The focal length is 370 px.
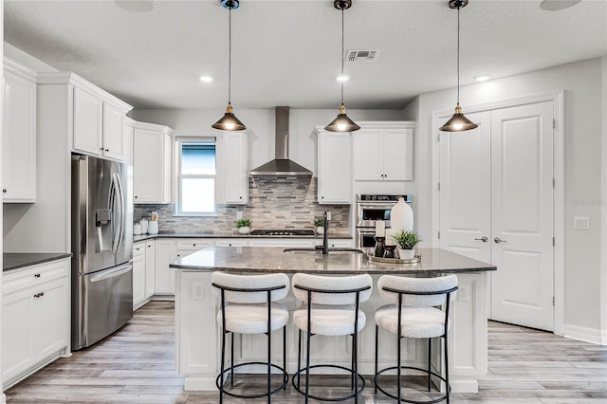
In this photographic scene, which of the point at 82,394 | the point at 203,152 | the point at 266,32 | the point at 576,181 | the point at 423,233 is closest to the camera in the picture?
the point at 82,394

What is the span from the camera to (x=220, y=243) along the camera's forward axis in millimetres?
4977

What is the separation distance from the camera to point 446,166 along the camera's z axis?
456 centimetres

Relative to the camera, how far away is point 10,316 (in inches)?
101

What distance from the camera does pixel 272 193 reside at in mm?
5633

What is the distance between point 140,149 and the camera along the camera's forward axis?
5.12 metres

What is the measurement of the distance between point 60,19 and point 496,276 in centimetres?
486

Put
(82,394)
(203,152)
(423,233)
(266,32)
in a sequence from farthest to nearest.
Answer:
(203,152), (423,233), (266,32), (82,394)

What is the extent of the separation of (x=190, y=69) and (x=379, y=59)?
1993mm

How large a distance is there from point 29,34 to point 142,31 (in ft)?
3.17

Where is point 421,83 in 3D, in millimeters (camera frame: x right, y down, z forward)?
(1414, -1414, 4414)

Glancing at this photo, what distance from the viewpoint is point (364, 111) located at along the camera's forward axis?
5625 mm

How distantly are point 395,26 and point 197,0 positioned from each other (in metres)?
1.55

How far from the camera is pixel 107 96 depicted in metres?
3.76

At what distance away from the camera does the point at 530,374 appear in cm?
289

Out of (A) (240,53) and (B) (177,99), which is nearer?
(A) (240,53)

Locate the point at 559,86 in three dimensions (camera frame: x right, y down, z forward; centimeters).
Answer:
(264, -119, 381)

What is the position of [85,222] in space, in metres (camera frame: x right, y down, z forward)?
(-1.93, 0.18, 3.26)

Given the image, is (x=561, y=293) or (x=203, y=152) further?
(x=203, y=152)

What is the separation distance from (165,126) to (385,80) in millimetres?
3120

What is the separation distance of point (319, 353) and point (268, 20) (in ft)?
8.56

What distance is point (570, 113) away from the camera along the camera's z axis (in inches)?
147

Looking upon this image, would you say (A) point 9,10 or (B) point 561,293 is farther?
(B) point 561,293
